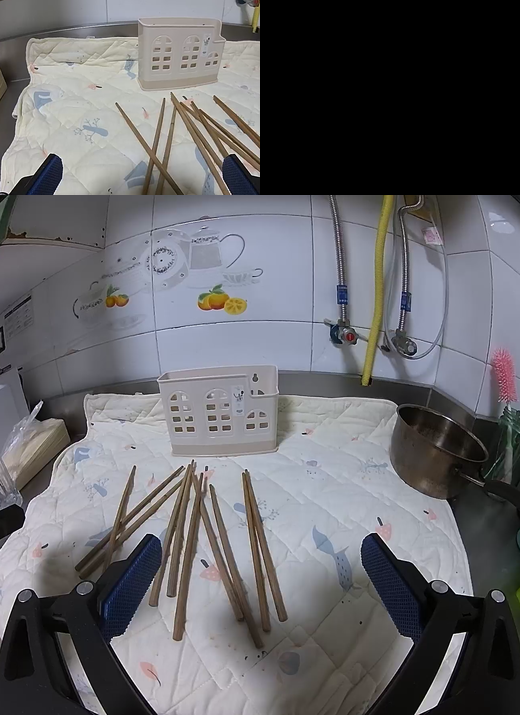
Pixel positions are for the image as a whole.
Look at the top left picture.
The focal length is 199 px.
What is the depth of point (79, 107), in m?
0.370
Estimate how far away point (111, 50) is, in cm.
46.7
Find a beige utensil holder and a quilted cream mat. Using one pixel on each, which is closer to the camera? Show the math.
Beige utensil holder: at (179, 55), depth ≈ 38.7 cm
Quilted cream mat: at (83, 117), depth ≈ 34.7 cm
Comparison: 34.7 < 38.7
Answer: quilted cream mat
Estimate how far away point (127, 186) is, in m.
0.242
